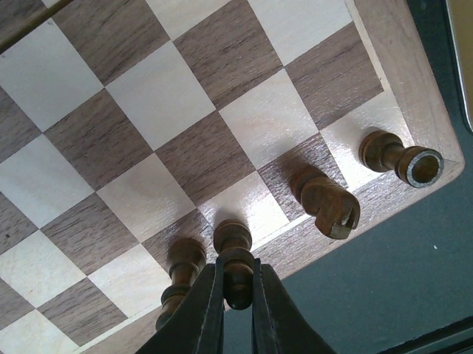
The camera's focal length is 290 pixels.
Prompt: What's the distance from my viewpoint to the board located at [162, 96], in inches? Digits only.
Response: 4.4

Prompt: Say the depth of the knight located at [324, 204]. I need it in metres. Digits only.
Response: 0.099

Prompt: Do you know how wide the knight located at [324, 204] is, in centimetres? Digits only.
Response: 1.6

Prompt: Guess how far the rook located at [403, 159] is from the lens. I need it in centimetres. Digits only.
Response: 9.8

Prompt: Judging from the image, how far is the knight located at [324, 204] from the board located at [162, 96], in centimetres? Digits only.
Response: 7.2

